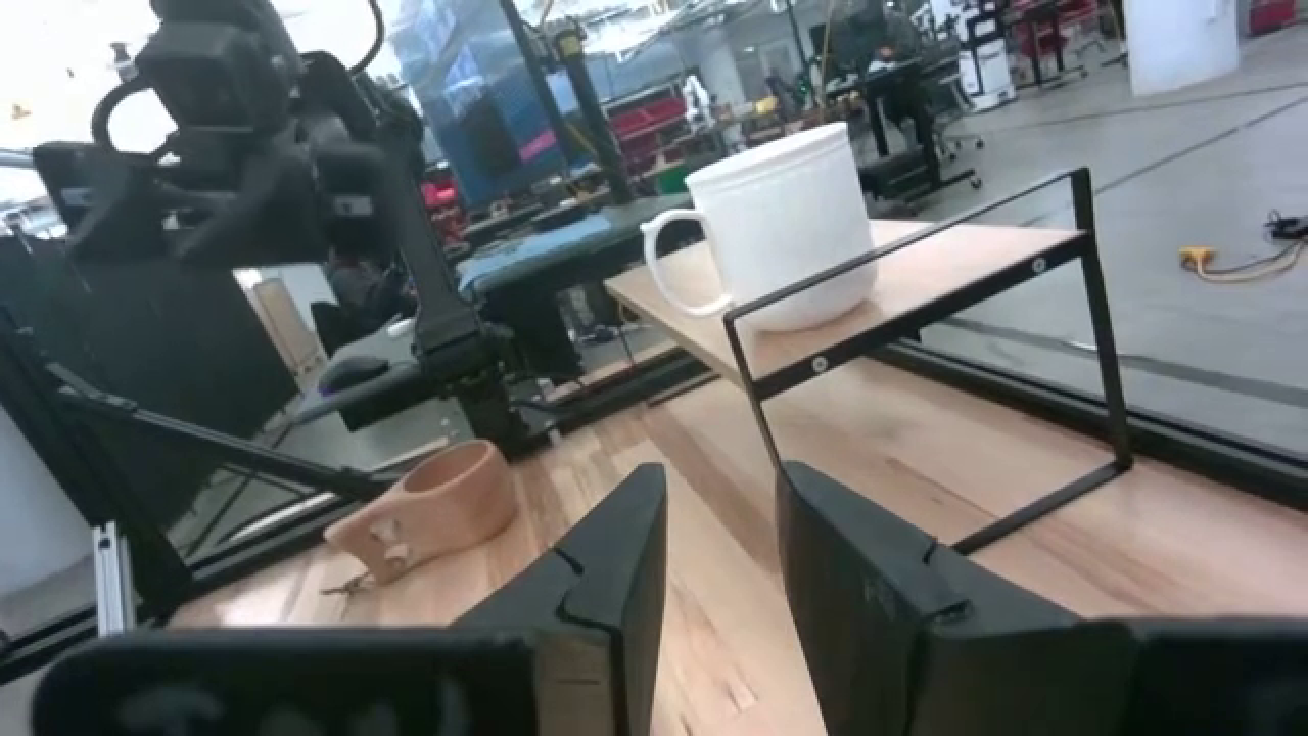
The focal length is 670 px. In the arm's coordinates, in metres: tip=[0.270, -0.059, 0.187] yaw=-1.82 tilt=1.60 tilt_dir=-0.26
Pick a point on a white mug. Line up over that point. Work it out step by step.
White mug: pixel (779, 213)
Going straight down, the gripper lands: below the picture
Error right in the picture: about 0.054 m
Error up in the picture: about 0.226 m
Picture right, in the arm's axes = (cos(yaw), sin(yaw)) = (cos(-1.82), sin(-1.82)) = (-0.247, -0.969)
Picture up, in the arm's axes = (-sin(yaw), cos(yaw)) = (0.969, -0.247)
Move = error right * picture right + error up * picture up = 0.054 * (-0.247, -0.969) + 0.226 * (0.969, -0.247) = (0.206, -0.108) m
New position = tip + move = (0.270, -0.059) + (0.206, -0.108) = (0.476, -0.167) m
Distance to move = sqrt(0.206^2 + (-0.108)^2) = 0.233 m
Lined up before the move (within 0.02 m)? 0.233 >= 0.02, so no
